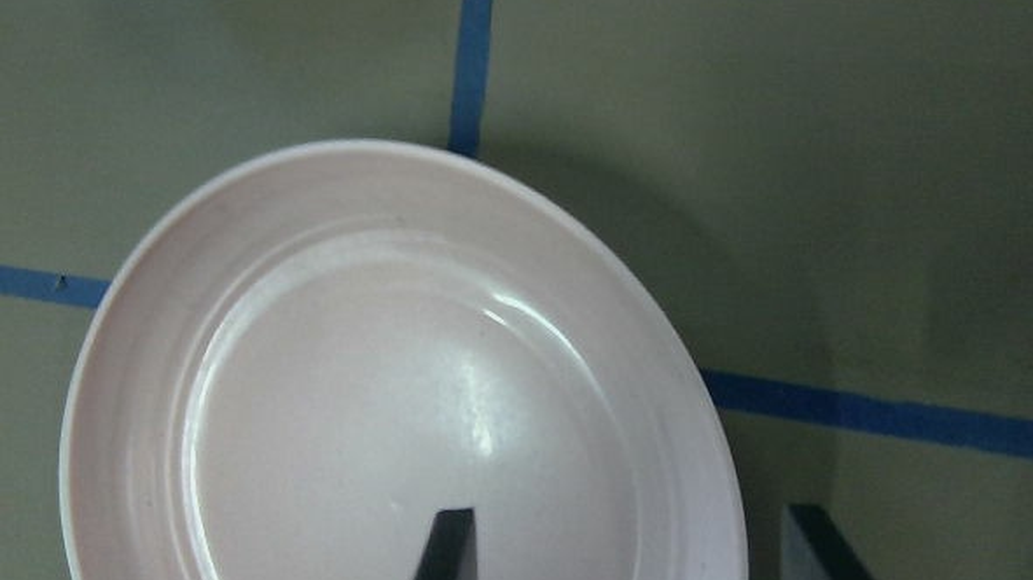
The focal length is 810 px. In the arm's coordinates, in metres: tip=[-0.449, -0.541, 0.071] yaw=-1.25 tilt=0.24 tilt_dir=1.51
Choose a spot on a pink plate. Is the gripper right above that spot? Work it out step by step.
Pink plate: at (367, 338)
Spot straight below the gripper: (660, 463)
Gap right in the image: about -0.089 m
Gap up in the image: about 0.033 m
Image right, in the arm's axes = (cos(yaw), sin(yaw)) = (cos(-1.25), sin(-1.25)) = (0.315, -0.949)
Image up, in the arm's axes = (-sin(yaw), cos(yaw)) = (0.949, 0.315)
Move = gap right * image right + gap up * image up = -0.089 * (0.315, -0.949) + 0.033 * (0.949, 0.315) = (0.003, 0.095) m
Goal = tip + move = (-0.449, -0.541) + (0.003, 0.095) = (-0.446, -0.446) m
Length of the move = sqrt(0.003^2 + 0.095^2) = 0.095 m
Lined up (within 0.02 m)? 0.095 >= 0.02, so no
